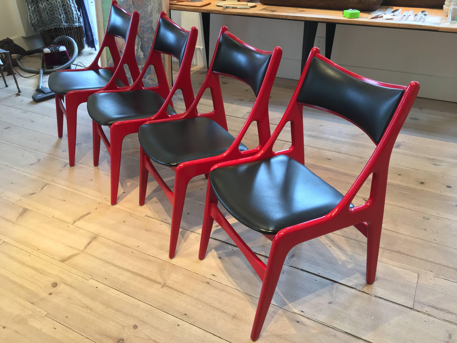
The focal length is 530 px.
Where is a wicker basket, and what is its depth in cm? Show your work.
Pixel: (65, 32)
Edge pixels: (39, 33), (83, 39)
Size in the image = √((83 - 39)² + (39 - 33)²) = 44 px
True size ≈ 33.8 cm
Distance from the camera = focal length × true size / size in the image = 530 × 33.8 / 44 = 407.1 cm
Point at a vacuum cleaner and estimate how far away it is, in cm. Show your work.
Pixel: (50, 64)
Edge pixels: (31, 97), (68, 36)
Size in the image = √((68 - 31)² + (97 - 36)²) = 71 px
True size ≈ 46.2 cm
Distance from the camera = focal length × true size / size in the image = 530 × 46.2 / 71 = 344.9 cm
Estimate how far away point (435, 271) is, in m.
2.23
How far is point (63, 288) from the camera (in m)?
2.16
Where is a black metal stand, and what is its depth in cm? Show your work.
Pixel: (206, 34)
Edge pixels: (204, 12), (208, 66)
Size in the image = √((208 - 204)² + (66 - 12)²) = 54 px
True size ≈ 37.5 cm
Distance from the camera = focal length × true size / size in the image = 530 × 37.5 / 54 = 368.1 cm
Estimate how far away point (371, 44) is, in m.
3.42
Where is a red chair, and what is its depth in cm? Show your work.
Pixel: (209, 128)
Edge pixels: (143, 203), (275, 48)
Size in the image = √((275 - 143)² + (203 - 48)²) = 204 px
True size ≈ 86.0 cm
Distance from the camera = focal length × true size / size in the image = 530 × 86.0 / 204 = 223.4 cm
